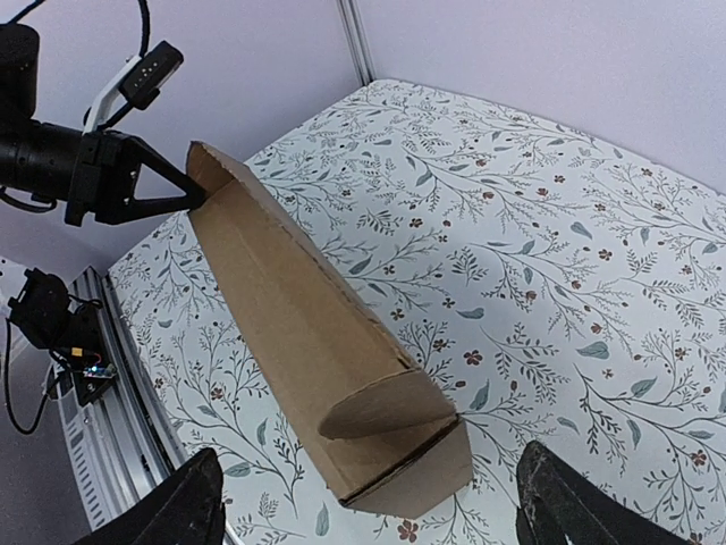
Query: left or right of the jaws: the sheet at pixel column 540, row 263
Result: Right, no doubt.
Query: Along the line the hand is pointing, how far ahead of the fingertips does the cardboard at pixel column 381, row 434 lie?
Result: About 0.047 meters, forward only.
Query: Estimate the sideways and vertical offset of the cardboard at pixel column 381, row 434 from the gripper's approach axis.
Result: Shift 0.006 meters to the right and 0.039 meters down.
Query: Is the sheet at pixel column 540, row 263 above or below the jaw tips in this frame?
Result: The sheet at pixel column 540, row 263 appears above the jaw tips in the frame.
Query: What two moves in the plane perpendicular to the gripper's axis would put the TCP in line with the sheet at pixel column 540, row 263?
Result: In the gripper frame, pointing the fingers straight at the sheet at pixel column 540, row 263 calls for a shift of 0.195 meters to the right and 0.073 meters down.
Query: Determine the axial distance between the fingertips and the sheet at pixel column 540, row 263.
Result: Approximately 0.301 meters.
